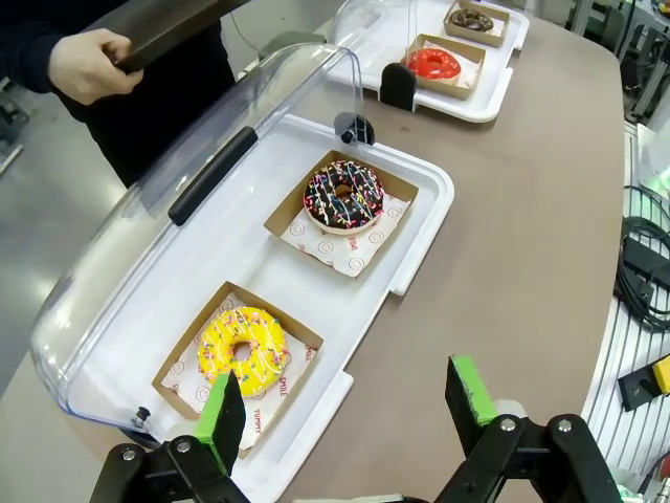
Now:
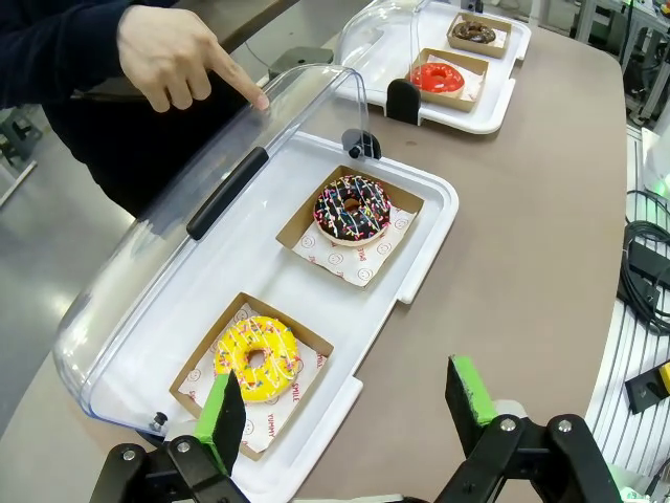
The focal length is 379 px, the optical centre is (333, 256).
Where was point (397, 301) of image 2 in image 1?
[389, 292]
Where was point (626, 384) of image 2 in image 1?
[619, 381]
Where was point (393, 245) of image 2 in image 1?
[385, 234]
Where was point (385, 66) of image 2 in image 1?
[380, 50]
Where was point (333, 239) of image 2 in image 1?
[323, 227]
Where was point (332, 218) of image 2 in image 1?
[323, 205]
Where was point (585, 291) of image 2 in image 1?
[582, 287]
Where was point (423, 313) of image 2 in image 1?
[416, 306]
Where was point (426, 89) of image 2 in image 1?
[422, 75]
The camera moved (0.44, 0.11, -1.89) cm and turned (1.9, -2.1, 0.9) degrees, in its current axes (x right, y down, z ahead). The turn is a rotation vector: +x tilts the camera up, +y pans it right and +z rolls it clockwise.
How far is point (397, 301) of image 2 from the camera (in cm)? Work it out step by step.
In image 1: (389, 292)
Lens distortion: small
With the camera's turn undone = (389, 292) rotated by (-1.9, 2.1, -0.9) degrees = (404, 304)
Parallax in x = 404 - 397 = 7 px, too small to triangulate
Estimated depth ≈ 41.5 cm
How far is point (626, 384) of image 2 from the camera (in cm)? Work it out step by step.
In image 1: (619, 381)
Lens distortion: too large to triangulate
Estimated depth ≈ 45.6 cm
